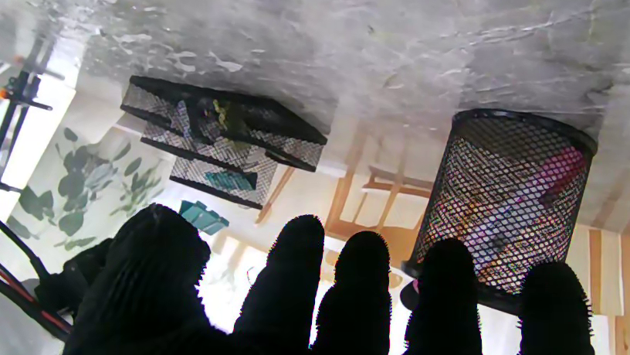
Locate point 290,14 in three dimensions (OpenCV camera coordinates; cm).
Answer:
(-1.0, -7.3, 19.3)

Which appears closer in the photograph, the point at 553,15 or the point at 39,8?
the point at 553,15

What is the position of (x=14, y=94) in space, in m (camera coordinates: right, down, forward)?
(-0.716, -0.197, 1.059)

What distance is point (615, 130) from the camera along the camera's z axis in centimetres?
19.2

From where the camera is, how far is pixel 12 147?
1.161 m

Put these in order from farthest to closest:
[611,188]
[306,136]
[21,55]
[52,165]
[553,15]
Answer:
[52,165] → [21,55] → [306,136] → [611,188] → [553,15]

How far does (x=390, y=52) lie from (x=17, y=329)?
0.335 meters

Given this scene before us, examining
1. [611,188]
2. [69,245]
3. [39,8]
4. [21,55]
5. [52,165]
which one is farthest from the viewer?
[52,165]

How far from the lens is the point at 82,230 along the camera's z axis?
3.446 ft

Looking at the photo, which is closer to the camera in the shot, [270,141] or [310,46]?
[310,46]

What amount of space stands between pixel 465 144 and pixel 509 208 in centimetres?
4.4

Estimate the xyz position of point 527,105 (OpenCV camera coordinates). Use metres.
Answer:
(0.104, -0.035, 0.200)

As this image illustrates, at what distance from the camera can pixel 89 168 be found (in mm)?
1102

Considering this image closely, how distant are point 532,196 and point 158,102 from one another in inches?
15.06

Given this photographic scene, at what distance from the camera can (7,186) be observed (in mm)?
1149

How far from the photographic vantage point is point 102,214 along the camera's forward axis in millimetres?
1046

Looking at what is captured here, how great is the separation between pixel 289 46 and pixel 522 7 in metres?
0.132

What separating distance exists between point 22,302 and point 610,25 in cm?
40.4

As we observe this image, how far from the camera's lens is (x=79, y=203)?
1.079 meters

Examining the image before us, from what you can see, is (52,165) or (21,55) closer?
(21,55)

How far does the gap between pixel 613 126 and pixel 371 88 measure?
129 mm

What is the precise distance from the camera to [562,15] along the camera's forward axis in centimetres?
12.6

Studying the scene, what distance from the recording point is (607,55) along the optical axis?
0.452 feet
